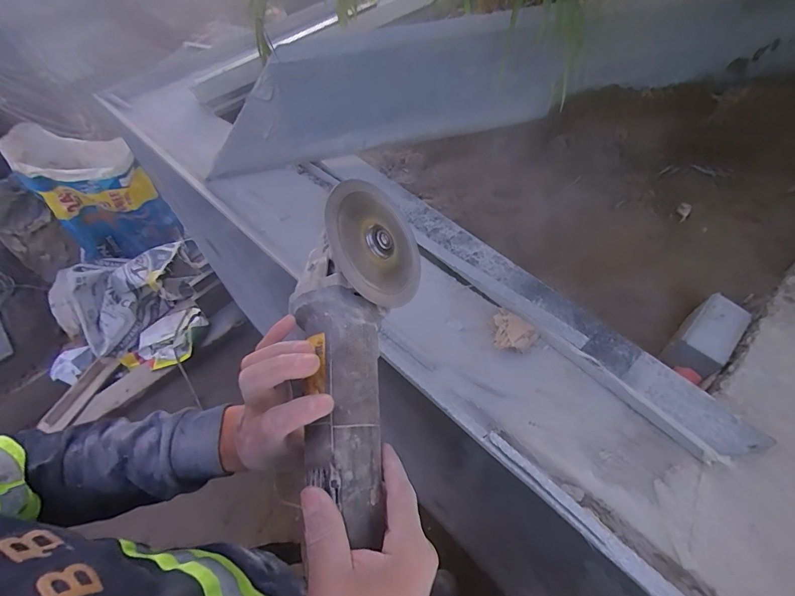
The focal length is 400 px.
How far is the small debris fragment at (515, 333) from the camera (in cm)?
52.7
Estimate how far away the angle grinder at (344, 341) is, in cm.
29.9
